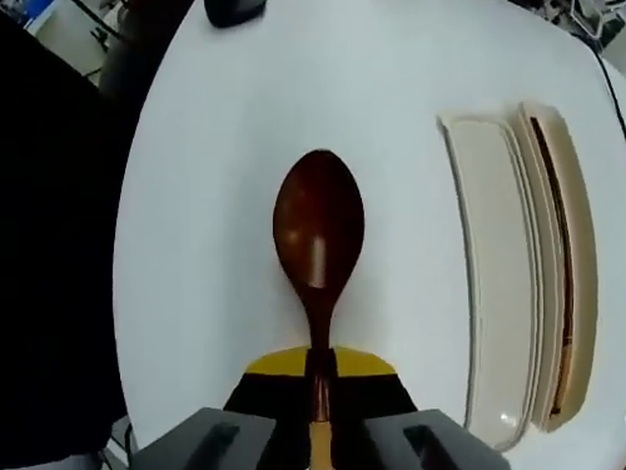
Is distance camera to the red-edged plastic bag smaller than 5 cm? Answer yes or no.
no red-edged plastic bag visible
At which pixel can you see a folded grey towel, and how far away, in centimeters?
not visible
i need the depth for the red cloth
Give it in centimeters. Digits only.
can't see any red cloth
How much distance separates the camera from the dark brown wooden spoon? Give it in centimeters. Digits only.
11.8
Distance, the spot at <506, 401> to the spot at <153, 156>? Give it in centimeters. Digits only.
29.9
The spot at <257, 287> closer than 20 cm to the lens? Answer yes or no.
yes
